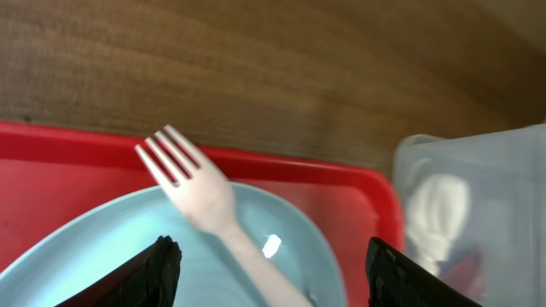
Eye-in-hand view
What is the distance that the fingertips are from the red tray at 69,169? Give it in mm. 96mm.
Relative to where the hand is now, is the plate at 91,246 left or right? Left.
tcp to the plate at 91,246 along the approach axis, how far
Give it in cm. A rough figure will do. 2cm.
